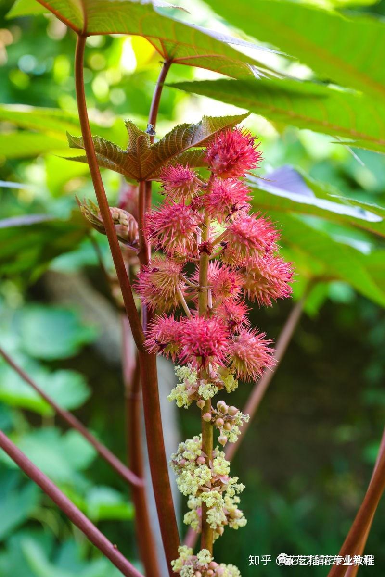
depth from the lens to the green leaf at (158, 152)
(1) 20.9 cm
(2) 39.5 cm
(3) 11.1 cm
(2) 39.5 cm

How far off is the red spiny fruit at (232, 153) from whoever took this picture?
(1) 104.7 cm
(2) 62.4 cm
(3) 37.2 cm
(3) 37.2 cm

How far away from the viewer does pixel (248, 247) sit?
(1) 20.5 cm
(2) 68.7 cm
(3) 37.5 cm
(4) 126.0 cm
(3) 37.5 cm

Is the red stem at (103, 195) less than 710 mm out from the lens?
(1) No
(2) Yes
(2) Yes

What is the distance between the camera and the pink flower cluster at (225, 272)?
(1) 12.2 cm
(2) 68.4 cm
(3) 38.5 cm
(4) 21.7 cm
(3) 38.5 cm

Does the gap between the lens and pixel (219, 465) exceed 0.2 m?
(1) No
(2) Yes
(2) Yes

